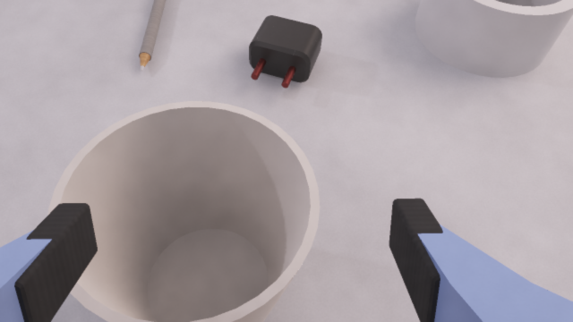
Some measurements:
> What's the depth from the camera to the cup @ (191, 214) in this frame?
21.0 cm.
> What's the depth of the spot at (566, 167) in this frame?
25.6 cm.
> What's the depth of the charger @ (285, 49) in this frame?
26.8 cm.
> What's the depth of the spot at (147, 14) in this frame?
31.9 cm.
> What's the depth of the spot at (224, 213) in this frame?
21.1 cm.
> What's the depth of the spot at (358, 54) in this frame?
30.5 cm.
